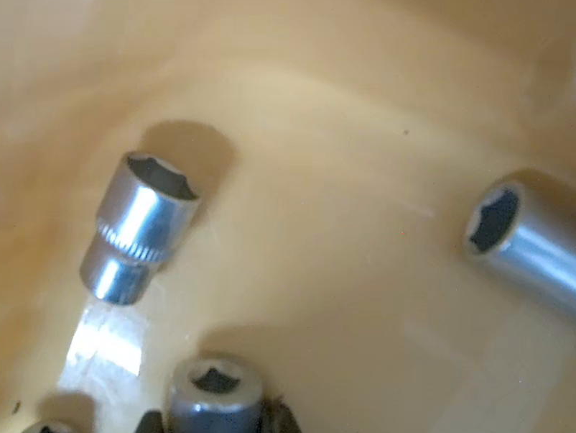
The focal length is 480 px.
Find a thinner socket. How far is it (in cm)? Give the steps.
Location: (150, 201)
Opposite edges: (101, 299), (169, 163)
Span in the image = √((169 - 101)² + (299 - 163)²) = 152 px
True span ≈ 2.6 cm
Depth = focal length × true span / span in the image = 480 × 2.6 / 152 = 8.2 cm
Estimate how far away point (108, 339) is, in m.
0.097
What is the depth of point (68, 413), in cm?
9.9
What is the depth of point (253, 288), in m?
0.093
